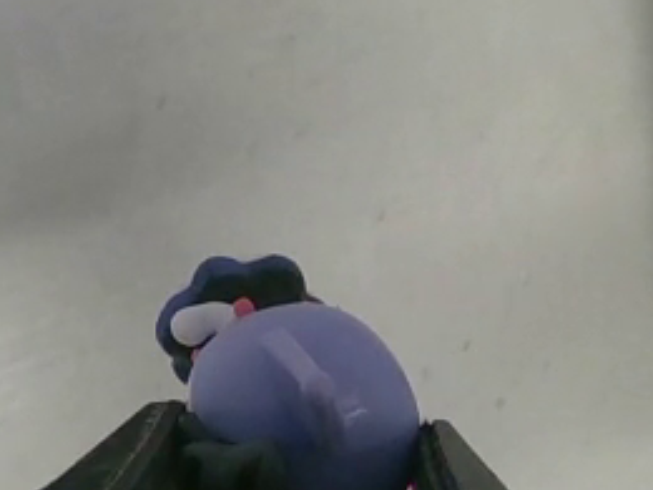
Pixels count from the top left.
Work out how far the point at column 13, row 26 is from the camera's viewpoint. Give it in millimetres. Roughly 237 millimetres
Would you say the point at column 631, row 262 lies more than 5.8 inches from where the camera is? Yep
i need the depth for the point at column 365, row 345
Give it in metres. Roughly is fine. Roughly 0.14 metres
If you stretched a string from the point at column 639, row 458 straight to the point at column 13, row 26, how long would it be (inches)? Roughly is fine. Roughly 10 inches
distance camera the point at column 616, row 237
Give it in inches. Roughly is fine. Roughly 13 inches
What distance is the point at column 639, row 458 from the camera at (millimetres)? Roughly 354 millimetres
